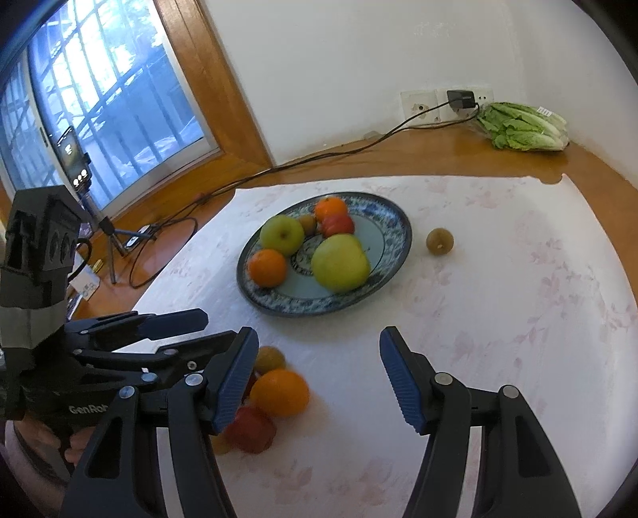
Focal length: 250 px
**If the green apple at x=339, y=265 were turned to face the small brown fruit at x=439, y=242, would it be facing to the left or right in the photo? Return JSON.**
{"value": "right"}

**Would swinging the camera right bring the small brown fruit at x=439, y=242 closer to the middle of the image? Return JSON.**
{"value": "yes"}

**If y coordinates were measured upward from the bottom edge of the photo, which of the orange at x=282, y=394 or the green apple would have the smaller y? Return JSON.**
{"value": "the orange"}

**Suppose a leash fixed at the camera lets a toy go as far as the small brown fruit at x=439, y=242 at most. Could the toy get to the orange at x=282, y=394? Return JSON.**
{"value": "yes"}

